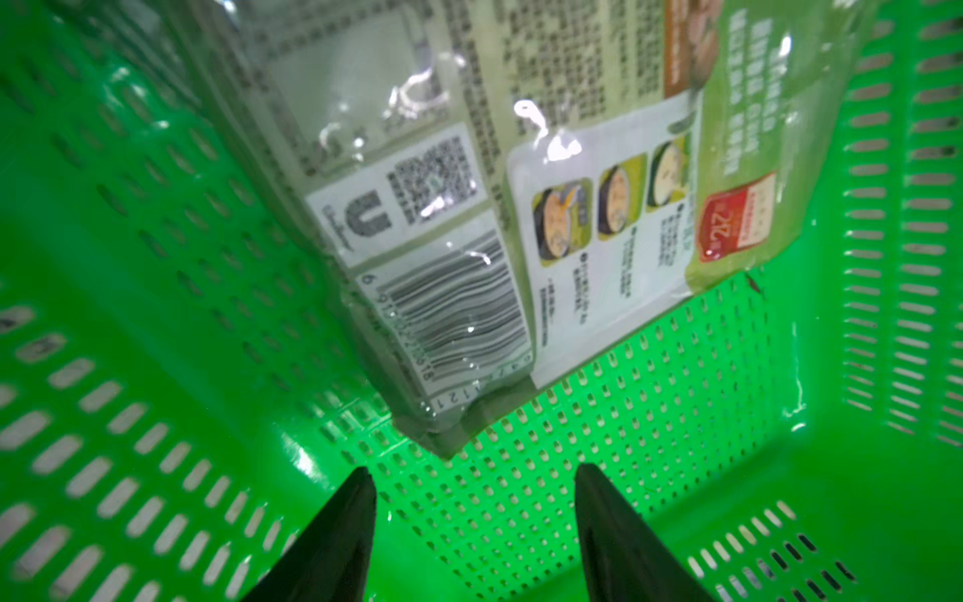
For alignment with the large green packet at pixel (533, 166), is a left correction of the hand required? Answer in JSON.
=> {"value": false}
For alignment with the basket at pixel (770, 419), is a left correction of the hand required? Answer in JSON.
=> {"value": false}
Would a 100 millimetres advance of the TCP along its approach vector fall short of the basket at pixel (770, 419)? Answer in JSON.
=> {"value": false}
